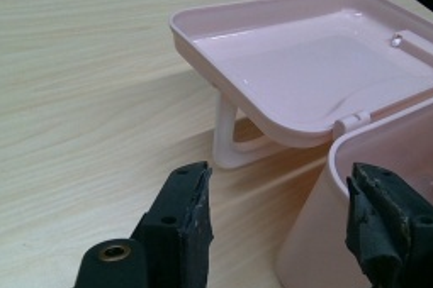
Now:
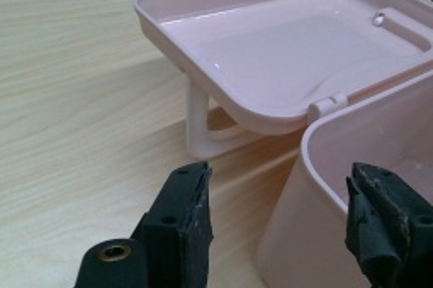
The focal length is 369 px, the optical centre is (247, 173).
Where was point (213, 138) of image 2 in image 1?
[237, 148]
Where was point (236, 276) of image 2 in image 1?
[257, 282]
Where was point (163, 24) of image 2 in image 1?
[196, 41]
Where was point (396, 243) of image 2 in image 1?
on the gripper
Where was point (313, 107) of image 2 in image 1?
[338, 123]
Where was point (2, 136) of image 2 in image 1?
[39, 141]
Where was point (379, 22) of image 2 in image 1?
[397, 44]
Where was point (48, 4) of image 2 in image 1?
[81, 18]
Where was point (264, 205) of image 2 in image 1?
[283, 215]
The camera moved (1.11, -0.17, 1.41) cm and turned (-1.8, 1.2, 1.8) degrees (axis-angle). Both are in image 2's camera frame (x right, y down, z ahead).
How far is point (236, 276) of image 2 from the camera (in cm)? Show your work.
In image 1: (257, 282)
Lens distortion: small
With the camera's turn undone = (257, 282) rotated by (1.8, -1.2, -1.8) degrees = (252, 269)
Disparity in x = 252 - 236 = 16 px
Pixels from centre = 252 - 247 = 5 px
Depth = (focal length * move right - pixels from centre * move ahead) / disparity = (369 * 1.11 - 5 * 1.41) / 16 = (409.59 - 7.05) / 16 = 402.54 / 16 = 25.2 cm
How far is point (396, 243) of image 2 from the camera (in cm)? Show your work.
In image 1: it moves with the camera, so can't triangulate
Estimated depth ≈ 8.1 cm
